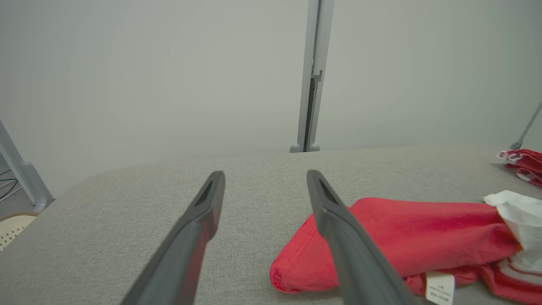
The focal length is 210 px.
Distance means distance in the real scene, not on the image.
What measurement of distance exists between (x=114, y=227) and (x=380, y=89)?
2.720 ft

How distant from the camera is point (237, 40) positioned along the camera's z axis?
605mm

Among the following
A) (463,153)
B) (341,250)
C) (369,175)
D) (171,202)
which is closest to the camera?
(341,250)

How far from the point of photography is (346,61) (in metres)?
0.670

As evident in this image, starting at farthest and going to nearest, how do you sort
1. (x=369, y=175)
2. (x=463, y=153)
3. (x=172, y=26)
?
(x=172, y=26) → (x=463, y=153) → (x=369, y=175)

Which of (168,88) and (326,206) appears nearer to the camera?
(326,206)

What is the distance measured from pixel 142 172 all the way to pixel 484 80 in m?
1.175

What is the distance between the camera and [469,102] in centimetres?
79.3

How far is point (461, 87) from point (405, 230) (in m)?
0.887

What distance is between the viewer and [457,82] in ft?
2.443

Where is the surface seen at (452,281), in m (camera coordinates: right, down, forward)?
(0.170, 0.111, 0.186)

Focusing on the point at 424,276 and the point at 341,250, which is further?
the point at 424,276

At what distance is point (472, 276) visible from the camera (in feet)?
0.622

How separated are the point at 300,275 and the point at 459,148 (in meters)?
0.579

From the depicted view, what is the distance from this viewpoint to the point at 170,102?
2.163 ft

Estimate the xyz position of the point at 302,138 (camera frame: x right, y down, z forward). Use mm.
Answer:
(123, -93, 802)

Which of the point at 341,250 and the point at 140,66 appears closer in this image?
the point at 341,250

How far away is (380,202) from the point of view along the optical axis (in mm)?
239

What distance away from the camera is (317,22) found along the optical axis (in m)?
0.618

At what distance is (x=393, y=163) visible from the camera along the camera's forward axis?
1.367 feet

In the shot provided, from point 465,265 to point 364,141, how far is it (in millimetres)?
696

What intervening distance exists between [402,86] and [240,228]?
783 millimetres

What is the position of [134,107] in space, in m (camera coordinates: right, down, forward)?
(-0.433, -0.177, 0.649)
